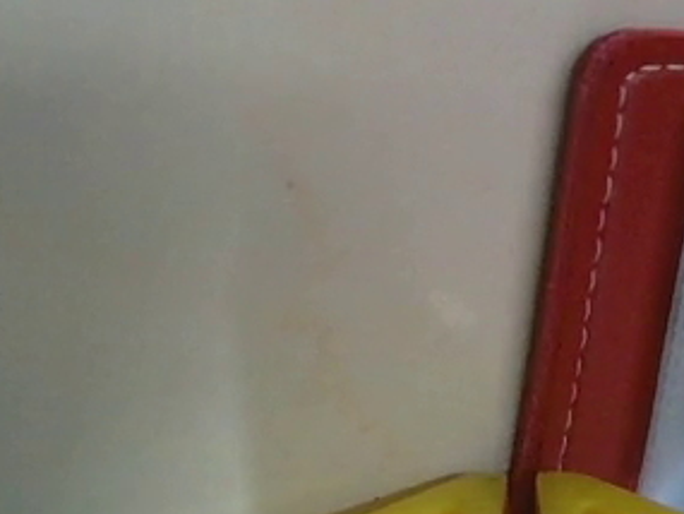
Find the depth of point x=342, y=80.
(1) 0.110 m (2) 0.071 m
Answer: (2) 0.071 m
In this picture, how far from the camera is point x=536, y=142?
(1) 0.118 m (2) 0.081 m
Answer: (2) 0.081 m
If I drew a straight line from point x=361, y=332 to point x=188, y=248, how long would it be?
Answer: 0.017 m
Point x=46, y=356 — depth?
(1) 0.037 m (2) 0.069 m
Answer: (2) 0.069 m
Say the depth of point x=188, y=248.
(1) 0.071 m (2) 0.107 m
Answer: (1) 0.071 m
what is distance of point x=517, y=128 to the camera
(1) 0.048 m (2) 0.080 m
Answer: (2) 0.080 m
What distance separates point x=176, y=97 from the camera?
(1) 0.019 m (2) 0.043 m (3) 0.066 m (4) 0.029 m
Answer: (3) 0.066 m
What's the z-distance of point x=361, y=332 from the camera?
(1) 0.008 m (2) 0.037 m (3) 0.017 m (4) 0.081 m
Answer: (4) 0.081 m
